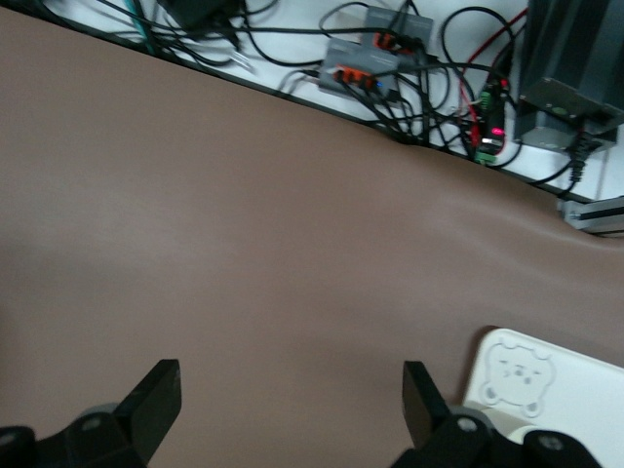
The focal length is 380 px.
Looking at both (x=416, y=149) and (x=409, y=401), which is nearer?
(x=409, y=401)

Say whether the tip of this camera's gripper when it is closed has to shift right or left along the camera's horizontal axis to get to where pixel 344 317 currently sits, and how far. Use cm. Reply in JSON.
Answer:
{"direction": "right", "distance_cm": 4.8}

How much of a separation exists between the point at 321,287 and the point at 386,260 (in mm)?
93

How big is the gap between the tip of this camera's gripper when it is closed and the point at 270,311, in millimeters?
316

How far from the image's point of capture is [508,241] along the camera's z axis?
0.521 metres

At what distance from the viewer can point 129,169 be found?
1.545ft

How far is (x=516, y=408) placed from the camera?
49.7cm

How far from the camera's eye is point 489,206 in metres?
0.523

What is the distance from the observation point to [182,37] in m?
0.496

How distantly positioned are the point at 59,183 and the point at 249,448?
15.67 inches

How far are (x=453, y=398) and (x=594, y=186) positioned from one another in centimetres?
37.1

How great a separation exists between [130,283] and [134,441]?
387 mm

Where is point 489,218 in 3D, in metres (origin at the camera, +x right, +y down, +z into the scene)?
(0.242, -0.027, 0.521)

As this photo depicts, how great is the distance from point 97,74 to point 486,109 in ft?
1.687

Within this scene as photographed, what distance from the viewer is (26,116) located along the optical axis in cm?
46.2

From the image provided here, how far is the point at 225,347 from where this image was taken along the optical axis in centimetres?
46.6

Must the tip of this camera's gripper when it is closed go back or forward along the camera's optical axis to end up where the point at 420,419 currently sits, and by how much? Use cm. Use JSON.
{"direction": "back", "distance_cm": 4.0}

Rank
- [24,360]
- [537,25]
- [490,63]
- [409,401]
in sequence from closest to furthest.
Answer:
1. [409,401]
2. [24,360]
3. [537,25]
4. [490,63]

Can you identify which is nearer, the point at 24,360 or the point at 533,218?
the point at 24,360

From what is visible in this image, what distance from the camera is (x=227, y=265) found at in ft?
1.557

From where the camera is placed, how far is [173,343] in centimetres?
45.9

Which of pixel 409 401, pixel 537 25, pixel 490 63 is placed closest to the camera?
pixel 409 401

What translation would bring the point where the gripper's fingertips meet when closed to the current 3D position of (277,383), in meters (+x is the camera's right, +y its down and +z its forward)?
(-0.037, 0.119, 0.305)

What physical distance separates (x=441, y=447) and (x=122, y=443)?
7.9 centimetres

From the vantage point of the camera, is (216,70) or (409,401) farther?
(216,70)

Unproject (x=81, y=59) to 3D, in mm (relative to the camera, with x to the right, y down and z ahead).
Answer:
(-297, -227, 476)

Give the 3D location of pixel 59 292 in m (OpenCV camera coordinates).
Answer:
(-0.306, 0.066, 0.449)
